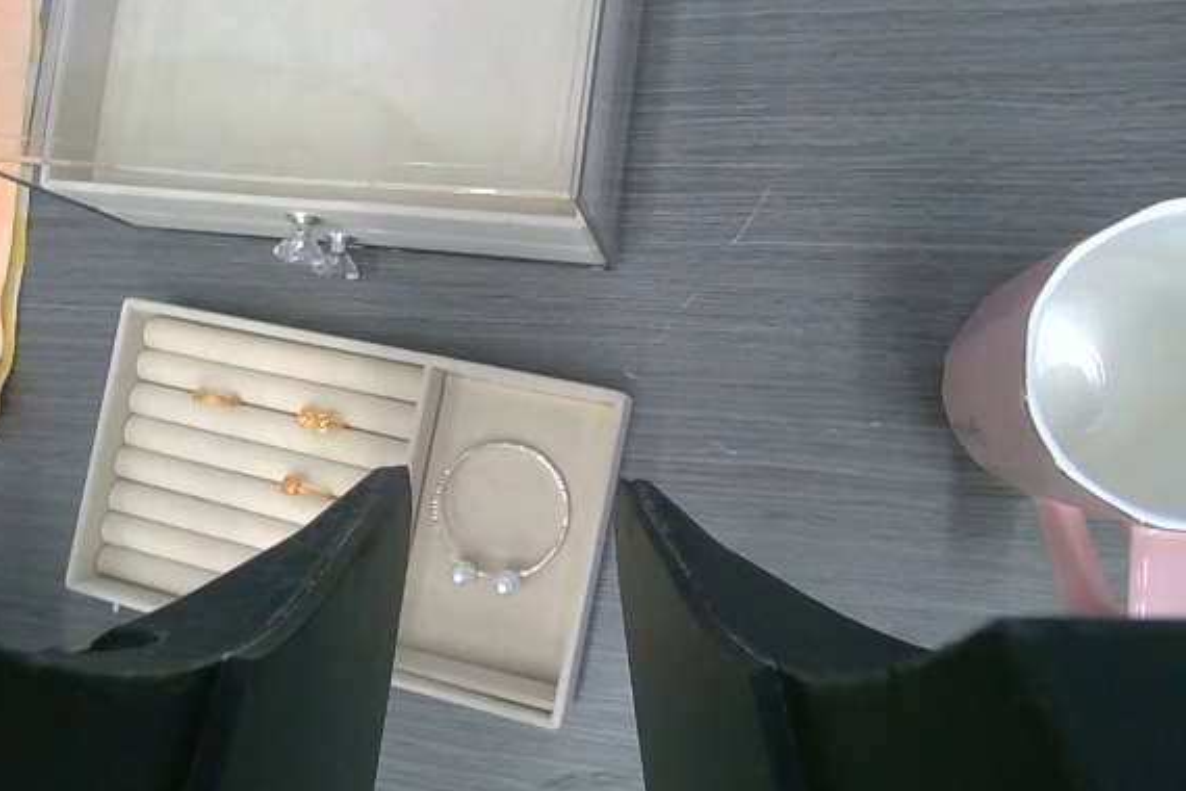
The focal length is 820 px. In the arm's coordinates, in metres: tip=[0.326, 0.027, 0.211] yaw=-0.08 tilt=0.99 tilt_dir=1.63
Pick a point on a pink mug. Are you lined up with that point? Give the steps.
Pink mug: at (1064, 390)
Going straight down, the gripper lands at: (616, 486)
Offset right in the image ≈ 0.167 m
Offset up in the image ≈ 0.035 m
Image right, in the arm's axes = (cos(yaw), sin(yaw)) = (cos(-0.08), sin(-0.08)) = (0.997, -0.080)
Image up, in the arm's axes = (-sin(yaw), cos(yaw)) = (0.080, 0.997)
Move = offset right × image right + offset up × image up = 0.167 × (0.997, -0.080) + 0.035 × (0.080, 0.997) = (0.169, 0.022) m
New position = tip + move = (0.326, 0.027) + (0.169, 0.022) = (0.495, 0.049) m
Length of the move = √(0.169² + 0.022²) = 0.170 m
Lined up (within 0.02 m)? 0.170 ≥ 0.02, so no
